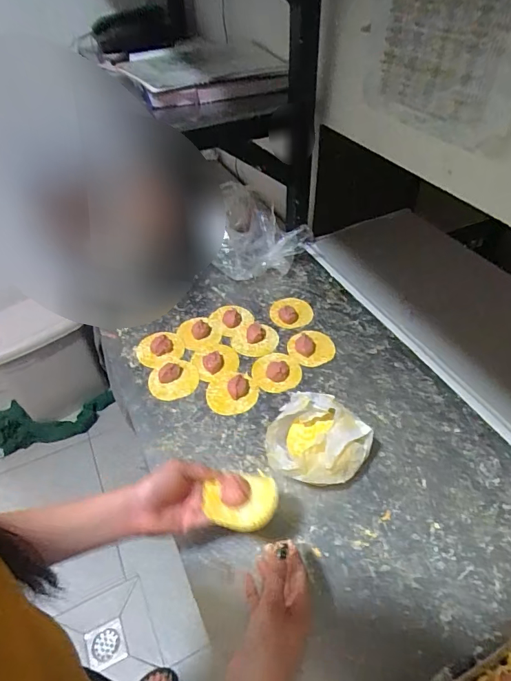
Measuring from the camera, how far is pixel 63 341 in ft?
4.732

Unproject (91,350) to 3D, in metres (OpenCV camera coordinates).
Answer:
(-0.553, 0.034, 1.442)

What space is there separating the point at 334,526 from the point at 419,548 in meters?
0.105

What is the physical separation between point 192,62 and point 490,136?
1.964 ft

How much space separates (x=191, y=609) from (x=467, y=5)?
1.394m

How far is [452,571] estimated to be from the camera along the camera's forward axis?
19.82 inches

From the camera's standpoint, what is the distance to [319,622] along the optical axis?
47.7 cm

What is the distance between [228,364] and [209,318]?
0.123 meters

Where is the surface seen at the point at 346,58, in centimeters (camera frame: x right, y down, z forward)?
(17.9, -55.3, 83.4)

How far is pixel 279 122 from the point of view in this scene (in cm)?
75.6

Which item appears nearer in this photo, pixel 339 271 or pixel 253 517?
pixel 253 517

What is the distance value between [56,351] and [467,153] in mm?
1330

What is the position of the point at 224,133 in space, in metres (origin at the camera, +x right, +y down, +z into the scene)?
(-0.060, -0.395, 0.814)

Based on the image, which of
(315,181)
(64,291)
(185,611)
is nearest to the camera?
(315,181)

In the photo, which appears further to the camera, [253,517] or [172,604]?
[172,604]

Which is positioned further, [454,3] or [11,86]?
[11,86]

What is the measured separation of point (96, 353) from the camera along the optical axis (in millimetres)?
1427

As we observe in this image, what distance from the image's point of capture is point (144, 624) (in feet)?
3.793

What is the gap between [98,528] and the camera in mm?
432

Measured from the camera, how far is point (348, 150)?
760mm

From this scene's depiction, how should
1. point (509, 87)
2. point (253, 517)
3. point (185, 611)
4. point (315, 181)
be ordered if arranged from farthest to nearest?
point (185, 611), point (315, 181), point (509, 87), point (253, 517)

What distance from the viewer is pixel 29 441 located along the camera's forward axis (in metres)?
1.547

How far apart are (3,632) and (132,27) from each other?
45.35 inches
